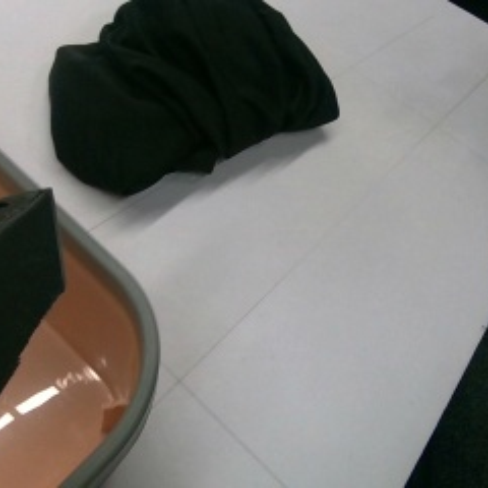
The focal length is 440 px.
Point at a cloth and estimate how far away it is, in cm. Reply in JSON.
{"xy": [196, 86], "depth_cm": 24.7}
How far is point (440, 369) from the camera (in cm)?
24.3
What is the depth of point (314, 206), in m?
0.289
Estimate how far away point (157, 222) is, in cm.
25.4
